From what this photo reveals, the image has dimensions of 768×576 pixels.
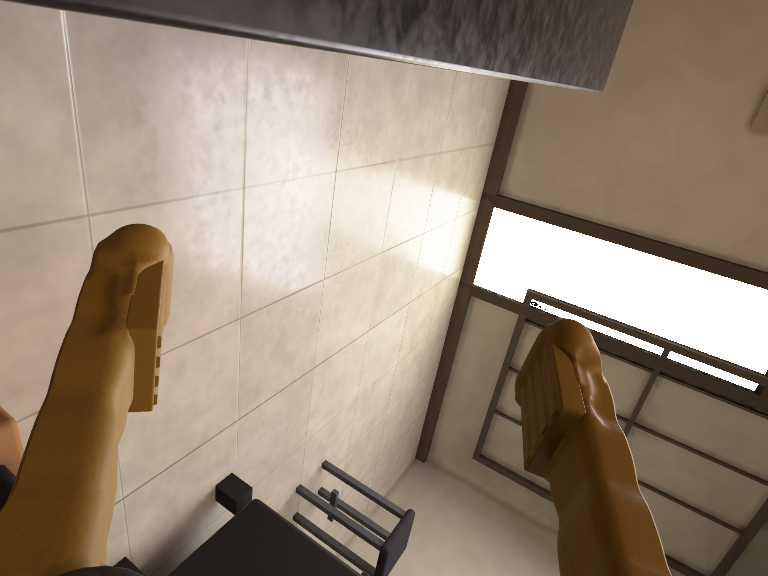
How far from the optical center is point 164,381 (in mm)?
1718

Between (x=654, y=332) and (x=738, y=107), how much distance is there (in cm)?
164.7

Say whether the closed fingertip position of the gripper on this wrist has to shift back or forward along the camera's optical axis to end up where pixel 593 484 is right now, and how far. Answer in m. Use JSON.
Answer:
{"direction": "back", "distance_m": 0.045}

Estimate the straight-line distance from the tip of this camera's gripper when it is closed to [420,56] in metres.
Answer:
0.717

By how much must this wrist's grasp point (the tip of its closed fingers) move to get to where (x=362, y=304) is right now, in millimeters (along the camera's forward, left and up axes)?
(2722, 123, -91)

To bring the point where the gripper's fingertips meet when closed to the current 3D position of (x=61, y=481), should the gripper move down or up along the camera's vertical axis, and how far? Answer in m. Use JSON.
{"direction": "down", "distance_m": 0.017}

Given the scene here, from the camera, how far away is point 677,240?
344.2 centimetres

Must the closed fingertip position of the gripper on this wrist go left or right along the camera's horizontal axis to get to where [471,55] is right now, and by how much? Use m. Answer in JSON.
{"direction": "right", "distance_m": 0.172}

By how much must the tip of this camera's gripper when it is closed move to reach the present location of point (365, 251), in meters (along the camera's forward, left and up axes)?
(2.516, 0.097, 0.212)

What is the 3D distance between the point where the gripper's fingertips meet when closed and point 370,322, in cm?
292.1

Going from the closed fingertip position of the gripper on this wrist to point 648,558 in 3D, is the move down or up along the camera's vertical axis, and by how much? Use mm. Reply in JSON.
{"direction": "down", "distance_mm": 36}

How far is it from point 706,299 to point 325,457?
2943 millimetres

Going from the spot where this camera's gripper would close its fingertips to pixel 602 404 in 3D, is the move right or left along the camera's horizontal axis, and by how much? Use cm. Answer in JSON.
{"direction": "right", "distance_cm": 5.9}

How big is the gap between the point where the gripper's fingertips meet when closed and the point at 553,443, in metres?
0.059

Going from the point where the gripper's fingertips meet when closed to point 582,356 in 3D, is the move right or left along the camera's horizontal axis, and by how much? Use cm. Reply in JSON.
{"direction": "right", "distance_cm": 5.9}

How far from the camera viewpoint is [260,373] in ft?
7.255

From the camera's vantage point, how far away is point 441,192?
3.274 metres

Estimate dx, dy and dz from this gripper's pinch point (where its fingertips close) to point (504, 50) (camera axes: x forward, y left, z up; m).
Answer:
(0.893, -0.268, 0.523)

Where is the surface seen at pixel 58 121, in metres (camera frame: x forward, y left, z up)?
(1.131, 0.776, 0.397)

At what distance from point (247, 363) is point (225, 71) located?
1191mm
